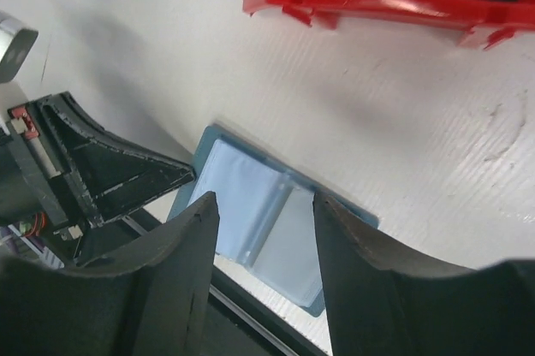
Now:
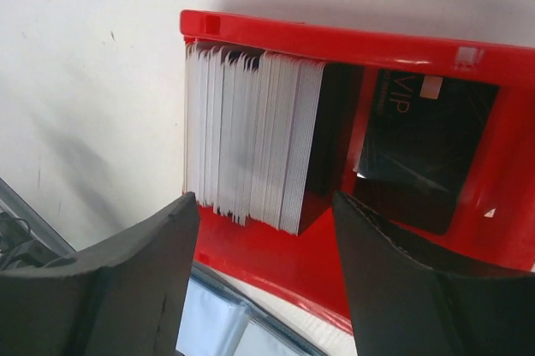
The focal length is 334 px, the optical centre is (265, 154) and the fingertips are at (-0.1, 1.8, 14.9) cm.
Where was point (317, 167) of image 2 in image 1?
out of view
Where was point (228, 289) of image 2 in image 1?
[271, 159]
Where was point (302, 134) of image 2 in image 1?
out of view
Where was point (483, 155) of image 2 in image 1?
out of view
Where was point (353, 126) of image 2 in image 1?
out of view
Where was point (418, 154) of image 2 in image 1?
out of view
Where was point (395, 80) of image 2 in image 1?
out of view
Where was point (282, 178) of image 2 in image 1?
out of view
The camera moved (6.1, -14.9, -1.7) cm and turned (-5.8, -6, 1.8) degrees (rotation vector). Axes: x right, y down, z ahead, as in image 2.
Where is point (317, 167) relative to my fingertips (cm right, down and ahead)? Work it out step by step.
Match in image 1: out of view, so can't triangulate
Estimated depth ≈ 16.1 cm
Right of the camera = (x − centre x) × depth / focal length = (317 − 265) × 16.1 / 334 = 2.5 cm
Down from the camera = (y − centre y) × depth / focal length = (167 − 154) × 16.1 / 334 = 0.6 cm
Offset = (right, down, depth) − fingertips = (2.5, 0.6, 16.1) − (-0.1, 1.8, 14.9) = (2.6, -1.2, 1.2) cm
Between the fingers? no
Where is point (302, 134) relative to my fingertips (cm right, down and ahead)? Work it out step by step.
Match in image 1: out of view, so can't triangulate
Estimated depth ≈ 14.8 cm
Right of the camera = (x − centre x) × depth / focal length = (302 − 265) × 14.8 / 334 = 1.6 cm
Down from the camera = (y − centre y) × depth / focal length = (134 − 154) × 14.8 / 334 = -0.9 cm
Offset = (right, down, depth) − fingertips = (1.6, -0.9, 14.8) − (-0.1, 1.8, 14.9) = (1.7, -2.7, -0.1) cm
Between the fingers? no
